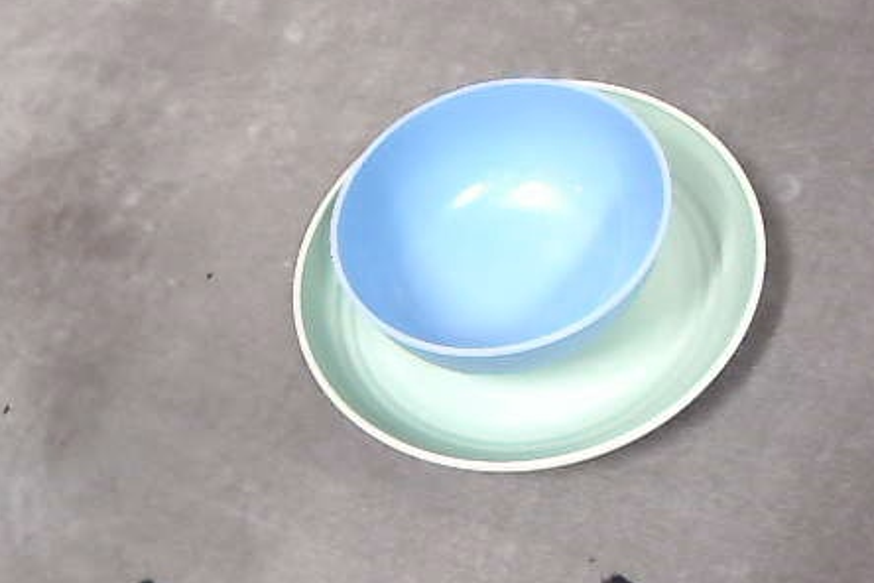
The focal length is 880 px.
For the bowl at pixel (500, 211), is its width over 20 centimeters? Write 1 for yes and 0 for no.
0
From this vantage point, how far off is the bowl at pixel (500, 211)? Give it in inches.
16.9
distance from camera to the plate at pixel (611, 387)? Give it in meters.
0.371
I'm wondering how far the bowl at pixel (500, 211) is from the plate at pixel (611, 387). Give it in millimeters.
111
